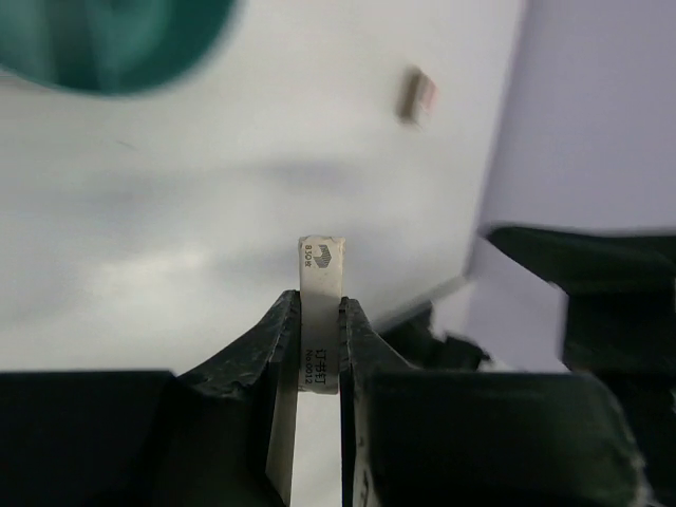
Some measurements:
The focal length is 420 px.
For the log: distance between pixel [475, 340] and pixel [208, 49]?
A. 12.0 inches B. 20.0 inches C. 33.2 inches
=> C
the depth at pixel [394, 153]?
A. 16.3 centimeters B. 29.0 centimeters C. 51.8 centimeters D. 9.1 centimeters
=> C
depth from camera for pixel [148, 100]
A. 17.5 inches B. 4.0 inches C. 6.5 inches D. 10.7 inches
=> D
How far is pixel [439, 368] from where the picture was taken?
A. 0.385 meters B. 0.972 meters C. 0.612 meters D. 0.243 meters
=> C
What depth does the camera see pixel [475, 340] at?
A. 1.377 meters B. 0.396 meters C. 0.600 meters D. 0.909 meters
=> D
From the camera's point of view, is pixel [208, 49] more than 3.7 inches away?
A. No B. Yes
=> B
